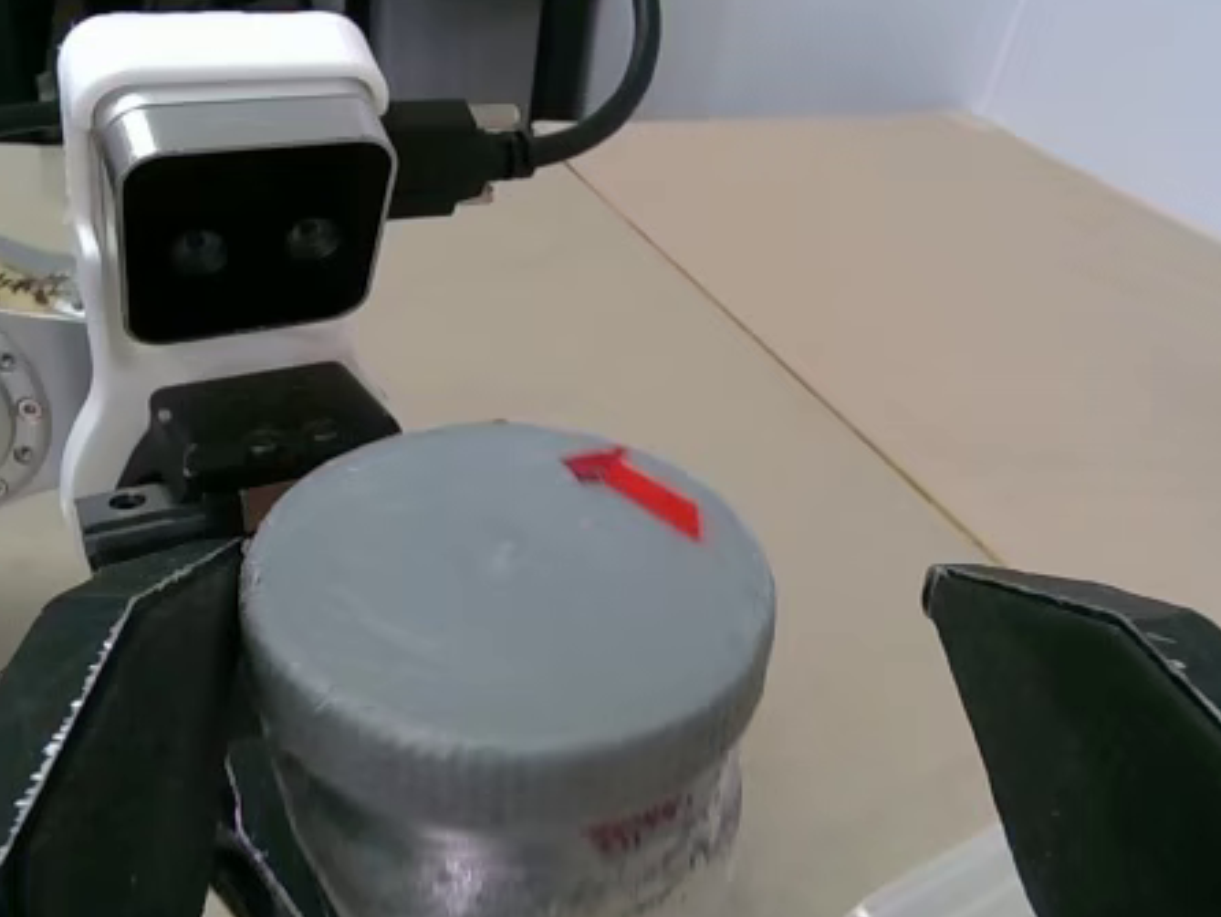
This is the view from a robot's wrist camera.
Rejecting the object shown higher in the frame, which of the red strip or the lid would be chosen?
The lid
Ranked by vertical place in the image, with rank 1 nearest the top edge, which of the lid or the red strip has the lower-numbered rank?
The red strip
